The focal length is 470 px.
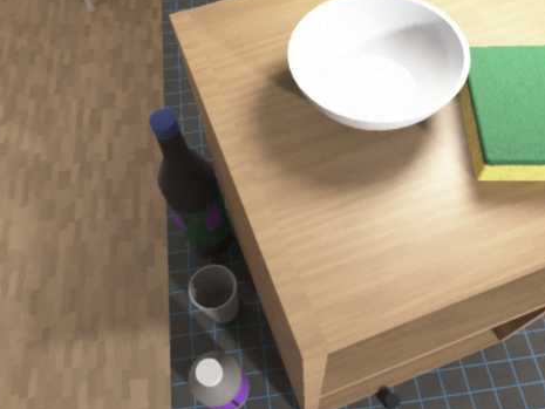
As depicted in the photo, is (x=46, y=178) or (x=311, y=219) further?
(x=46, y=178)

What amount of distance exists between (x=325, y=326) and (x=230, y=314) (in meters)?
0.433

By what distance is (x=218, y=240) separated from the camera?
2.419ft

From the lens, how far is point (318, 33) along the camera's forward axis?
14.05 inches

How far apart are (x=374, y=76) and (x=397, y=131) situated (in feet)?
0.168

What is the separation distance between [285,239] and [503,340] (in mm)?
525

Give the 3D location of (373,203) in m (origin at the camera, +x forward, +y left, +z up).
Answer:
(0.312, -0.066, 0.001)

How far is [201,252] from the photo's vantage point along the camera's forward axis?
2.503 ft

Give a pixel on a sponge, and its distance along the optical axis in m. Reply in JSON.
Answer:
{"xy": [522, 115], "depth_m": 0.309}

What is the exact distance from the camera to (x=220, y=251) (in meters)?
0.769

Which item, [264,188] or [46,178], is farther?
[46,178]

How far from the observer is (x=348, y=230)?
0.996ft

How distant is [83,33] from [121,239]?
978 mm

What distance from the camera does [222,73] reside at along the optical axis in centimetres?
37.7

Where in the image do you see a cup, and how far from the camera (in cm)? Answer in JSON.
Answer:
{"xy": [215, 292], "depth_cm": 72.4}

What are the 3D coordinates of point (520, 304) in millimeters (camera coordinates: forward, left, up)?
(481, -255, -102)

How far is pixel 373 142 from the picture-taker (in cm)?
33.6

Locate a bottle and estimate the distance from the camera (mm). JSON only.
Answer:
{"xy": [218, 382], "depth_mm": 561}

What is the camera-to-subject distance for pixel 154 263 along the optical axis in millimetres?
1441
